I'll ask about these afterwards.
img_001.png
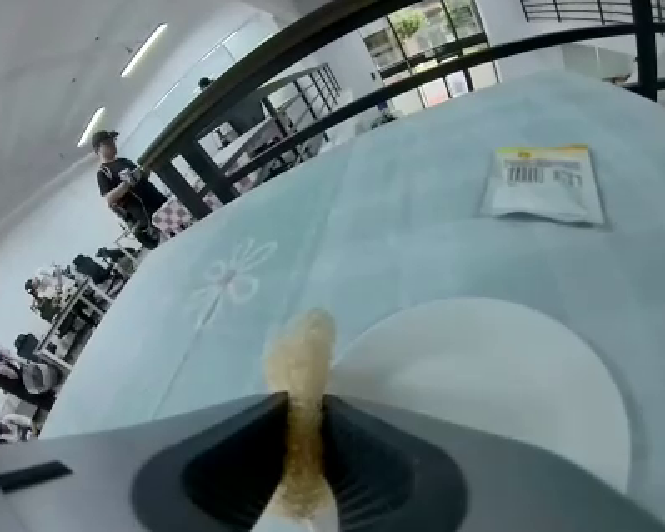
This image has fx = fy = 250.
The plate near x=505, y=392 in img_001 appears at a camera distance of 10 cm.
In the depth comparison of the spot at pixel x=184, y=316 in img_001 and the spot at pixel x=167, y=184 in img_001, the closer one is the spot at pixel x=184, y=316 in img_001.
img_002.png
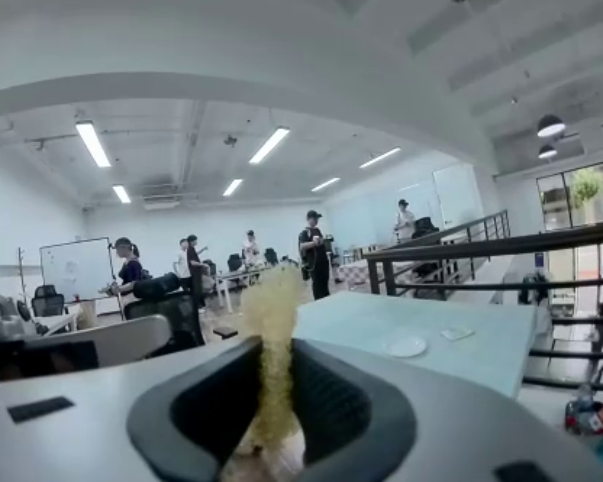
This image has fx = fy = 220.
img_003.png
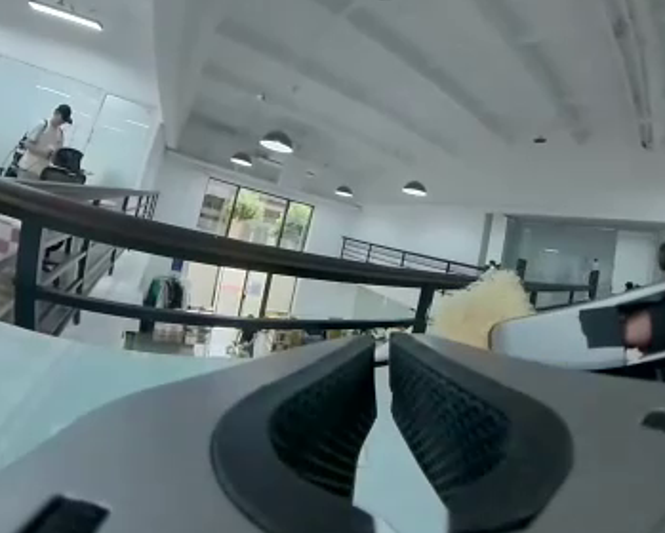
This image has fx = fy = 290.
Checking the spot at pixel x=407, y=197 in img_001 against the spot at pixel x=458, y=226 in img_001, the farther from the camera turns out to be the spot at pixel x=407, y=197 in img_001.
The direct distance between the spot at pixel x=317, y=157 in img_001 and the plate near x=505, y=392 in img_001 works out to 49 cm.
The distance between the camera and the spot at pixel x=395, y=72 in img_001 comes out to 517 cm.
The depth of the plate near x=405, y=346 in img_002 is 69 cm.
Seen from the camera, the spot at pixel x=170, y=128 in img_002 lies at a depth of 288 cm.
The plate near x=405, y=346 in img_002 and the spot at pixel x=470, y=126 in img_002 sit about 534 cm from each other.
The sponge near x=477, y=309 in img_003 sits 17 cm from the camera.
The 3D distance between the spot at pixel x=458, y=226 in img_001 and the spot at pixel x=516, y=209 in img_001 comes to 5 cm.
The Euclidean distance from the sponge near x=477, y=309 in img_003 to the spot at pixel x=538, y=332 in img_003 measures 4 cm.
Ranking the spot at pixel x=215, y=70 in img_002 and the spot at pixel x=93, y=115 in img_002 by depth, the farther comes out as the spot at pixel x=93, y=115 in img_002.
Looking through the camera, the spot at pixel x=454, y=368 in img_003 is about 8 cm away.
